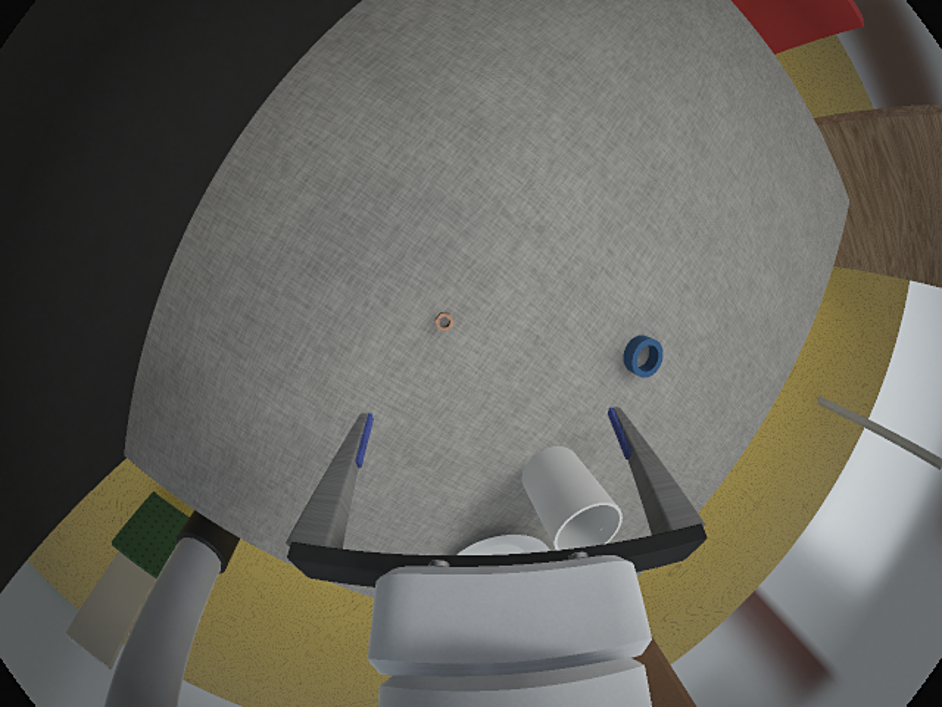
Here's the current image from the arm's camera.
Quick check: fingertips to the roll of tape at pixel column 651, row 360, along the approach axis, how far?
(A) 40.4 cm
(B) 10.9 cm
(C) 77.9 cm
(D) 20.9 cm
(D) 20.9 cm

How far would my fingertips travel in a straight line to get to the nut at pixel column 443, row 327?
(A) 69.9 cm
(B) 129.0 cm
(C) 20.5 cm
(D) 37.9 cm
(C) 20.5 cm

How far is it, along the gripper's heading, from the fingertips to the surface at column 545, row 411?
(A) 35.5 cm
(B) 17.9 cm
(C) 9.0 cm
(D) 4.6 cm
(B) 17.9 cm

How far away along the pointing direction is the mug at pixel column 568, row 495 from the gripper fingertips?
(A) 3.8 cm
(B) 7.9 cm
(B) 7.9 cm

State whether the mug at pixel column 568, row 495 appears left or right of the gripper.
(A) left
(B) right
(B) right

how far away is the surface at column 688, row 407 from the camera in this shot
(A) 90.4 cm
(B) 42.4 cm
(B) 42.4 cm

Does the roll of tape at pixel column 651, row 360 lie left or right of the jaws?
(A) right
(B) left
(A) right

Side of the surface at column 688, row 407 with respect to the end effector: left or right?
(A) left
(B) right
(B) right

